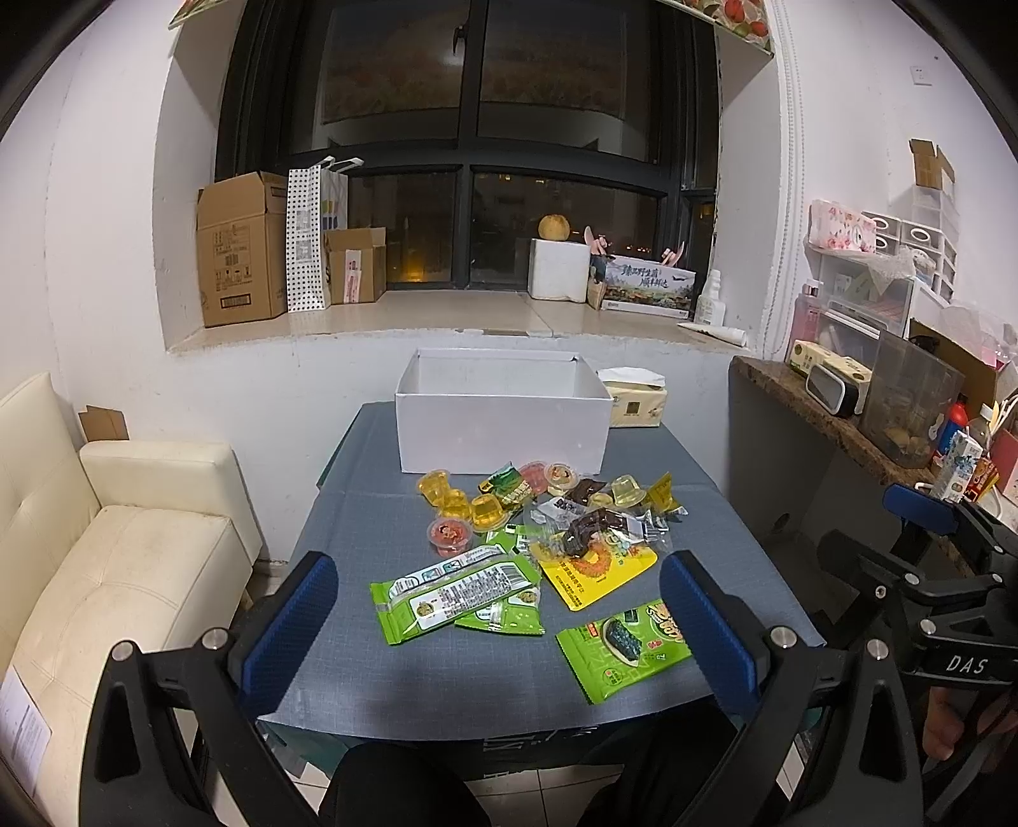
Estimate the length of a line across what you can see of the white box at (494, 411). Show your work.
Physical span ≈ 27.4 cm
Endpoints: (396, 410), (610, 413)
Span in the image = √((610 − 396)² + (413 − 410)²) = 214 px
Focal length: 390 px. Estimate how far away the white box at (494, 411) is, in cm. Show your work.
Depth = focal length × physical span / span in the image = 390 × 27.4 / 214 = 49.9 cm
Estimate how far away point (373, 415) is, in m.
0.665
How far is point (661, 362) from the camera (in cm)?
80.0
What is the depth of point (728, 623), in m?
0.071
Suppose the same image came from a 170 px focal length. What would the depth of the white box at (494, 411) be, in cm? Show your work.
Depth = focal length × physical span / span in the image = 170 × 27.4 / 214 = 21.8 cm
